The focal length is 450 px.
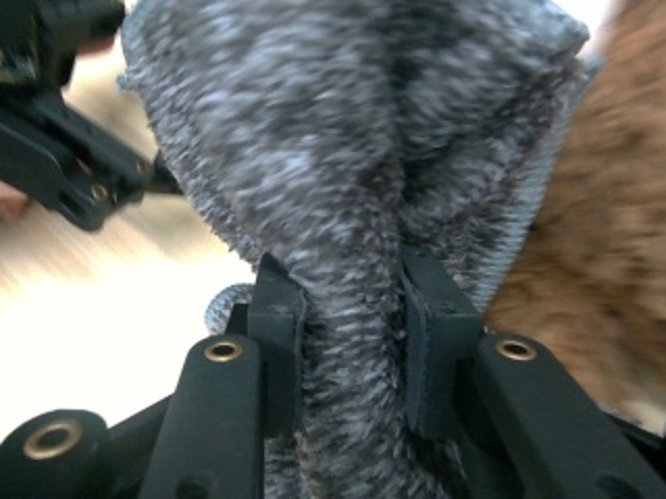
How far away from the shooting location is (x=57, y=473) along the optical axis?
5.0 cm

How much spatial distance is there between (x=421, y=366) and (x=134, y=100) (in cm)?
23.9

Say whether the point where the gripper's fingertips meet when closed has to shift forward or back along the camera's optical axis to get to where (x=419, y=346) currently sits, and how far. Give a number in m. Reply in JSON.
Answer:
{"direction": "back", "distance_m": 0.032}

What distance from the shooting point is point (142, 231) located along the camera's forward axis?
21.7 centimetres

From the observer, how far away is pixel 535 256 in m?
0.181

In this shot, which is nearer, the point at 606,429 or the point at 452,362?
the point at 606,429

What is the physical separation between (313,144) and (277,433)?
5.0 centimetres

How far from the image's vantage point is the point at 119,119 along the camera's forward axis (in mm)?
247

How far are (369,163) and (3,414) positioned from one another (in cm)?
21.0

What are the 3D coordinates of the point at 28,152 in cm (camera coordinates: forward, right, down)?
(15.8, -11.1, -3.5)

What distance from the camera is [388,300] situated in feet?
0.281

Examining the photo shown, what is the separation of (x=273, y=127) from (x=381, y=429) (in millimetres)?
59

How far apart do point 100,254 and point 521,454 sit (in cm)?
21.2

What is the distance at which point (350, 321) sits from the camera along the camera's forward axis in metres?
0.083

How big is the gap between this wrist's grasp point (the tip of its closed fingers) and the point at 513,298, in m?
0.097

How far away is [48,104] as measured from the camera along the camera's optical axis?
0.166 metres

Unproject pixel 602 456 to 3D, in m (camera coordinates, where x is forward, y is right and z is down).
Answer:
(0.052, 0.030, 0.023)

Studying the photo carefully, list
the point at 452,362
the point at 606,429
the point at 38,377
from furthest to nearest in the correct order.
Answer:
the point at 38,377 > the point at 452,362 > the point at 606,429

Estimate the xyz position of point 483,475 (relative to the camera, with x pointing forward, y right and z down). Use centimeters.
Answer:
(6.7, 2.2, 3.3)

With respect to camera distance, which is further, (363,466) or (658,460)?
(363,466)

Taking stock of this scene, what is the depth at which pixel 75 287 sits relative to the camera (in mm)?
211

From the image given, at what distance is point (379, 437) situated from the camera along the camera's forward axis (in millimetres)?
86

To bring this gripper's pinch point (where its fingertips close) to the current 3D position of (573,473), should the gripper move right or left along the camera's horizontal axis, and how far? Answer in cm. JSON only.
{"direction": "right", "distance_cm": 2.4}

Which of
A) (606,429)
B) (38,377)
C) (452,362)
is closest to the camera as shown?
(606,429)

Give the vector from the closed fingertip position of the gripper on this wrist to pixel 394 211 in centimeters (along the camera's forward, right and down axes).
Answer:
(-2.6, 1.0, -1.4)

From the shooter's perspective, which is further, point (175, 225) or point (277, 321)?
point (175, 225)

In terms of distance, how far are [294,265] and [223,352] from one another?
0.021 metres
